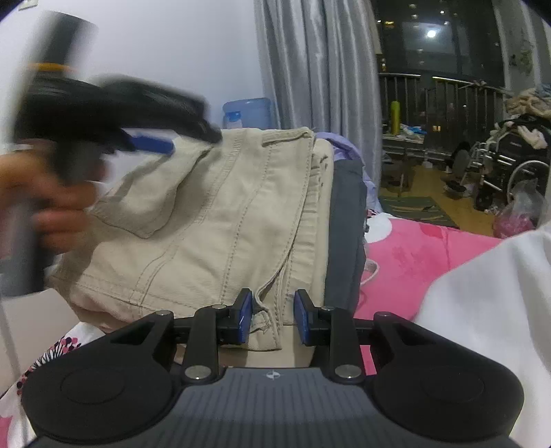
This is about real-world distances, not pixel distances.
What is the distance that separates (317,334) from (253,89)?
155.5cm

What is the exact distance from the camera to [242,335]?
0.294 ft

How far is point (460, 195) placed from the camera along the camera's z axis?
157.3 centimetres

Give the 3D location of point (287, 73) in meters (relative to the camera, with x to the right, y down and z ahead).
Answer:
(0.065, -0.807, 1.101)

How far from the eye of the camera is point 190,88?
1026 millimetres

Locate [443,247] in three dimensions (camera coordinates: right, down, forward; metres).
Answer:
(0.241, 0.018, 0.309)

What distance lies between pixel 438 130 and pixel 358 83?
1.884 meters

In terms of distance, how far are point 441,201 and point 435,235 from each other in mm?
1587

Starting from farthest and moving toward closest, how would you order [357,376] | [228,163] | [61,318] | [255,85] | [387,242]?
[255,85] → [61,318] → [387,242] → [228,163] → [357,376]

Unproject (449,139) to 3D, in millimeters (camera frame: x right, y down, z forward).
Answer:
(1895, -1026, 2147)

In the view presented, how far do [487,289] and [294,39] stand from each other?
132.8 cm

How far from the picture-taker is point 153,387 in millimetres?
46

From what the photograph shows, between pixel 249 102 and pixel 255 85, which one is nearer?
pixel 249 102

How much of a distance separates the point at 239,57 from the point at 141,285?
4.916 feet

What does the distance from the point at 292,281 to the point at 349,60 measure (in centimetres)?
119.9

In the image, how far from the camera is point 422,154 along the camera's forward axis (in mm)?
2256

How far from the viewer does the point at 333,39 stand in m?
0.895

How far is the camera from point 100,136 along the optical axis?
0.126 m

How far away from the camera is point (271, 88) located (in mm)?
1210

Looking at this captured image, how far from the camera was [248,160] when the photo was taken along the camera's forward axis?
0.696 ft

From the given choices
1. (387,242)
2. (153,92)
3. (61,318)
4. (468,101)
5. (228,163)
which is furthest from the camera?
(468,101)

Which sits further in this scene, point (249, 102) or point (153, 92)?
point (249, 102)

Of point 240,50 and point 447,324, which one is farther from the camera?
point 240,50
